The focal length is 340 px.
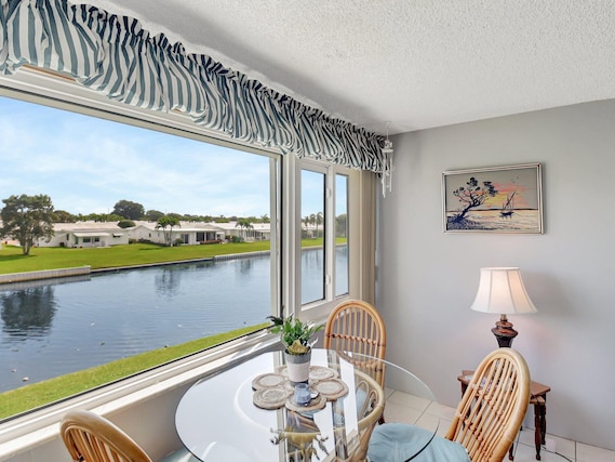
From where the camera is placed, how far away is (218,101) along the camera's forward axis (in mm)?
1707

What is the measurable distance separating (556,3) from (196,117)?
157 cm

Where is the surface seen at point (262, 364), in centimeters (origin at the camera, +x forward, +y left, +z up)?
(197, 26, -77)

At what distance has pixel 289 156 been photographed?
2.58 meters

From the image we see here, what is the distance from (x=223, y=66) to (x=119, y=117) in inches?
23.1

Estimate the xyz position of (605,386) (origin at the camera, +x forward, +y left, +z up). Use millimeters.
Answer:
(2421, -2040, -1067)

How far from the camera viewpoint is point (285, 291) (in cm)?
259

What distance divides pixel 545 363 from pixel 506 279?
2.50ft

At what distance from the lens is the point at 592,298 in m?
2.46

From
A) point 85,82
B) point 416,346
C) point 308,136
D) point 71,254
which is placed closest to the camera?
point 85,82

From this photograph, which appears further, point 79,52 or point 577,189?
point 577,189

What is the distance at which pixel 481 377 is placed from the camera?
1693 millimetres

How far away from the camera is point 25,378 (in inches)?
52.7

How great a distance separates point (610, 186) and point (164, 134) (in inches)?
115

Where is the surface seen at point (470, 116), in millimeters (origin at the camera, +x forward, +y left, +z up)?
(2769, -1293, 910)

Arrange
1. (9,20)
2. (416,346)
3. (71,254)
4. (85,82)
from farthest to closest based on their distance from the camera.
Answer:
(416,346)
(71,254)
(85,82)
(9,20)

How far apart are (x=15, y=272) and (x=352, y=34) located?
68.6 inches

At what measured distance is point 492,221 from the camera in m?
2.80

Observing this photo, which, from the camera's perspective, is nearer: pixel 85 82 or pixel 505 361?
pixel 85 82

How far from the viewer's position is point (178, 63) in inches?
61.8

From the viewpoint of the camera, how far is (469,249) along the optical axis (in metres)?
2.92

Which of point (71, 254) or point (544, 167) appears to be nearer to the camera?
point (71, 254)

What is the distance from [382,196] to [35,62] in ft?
9.12
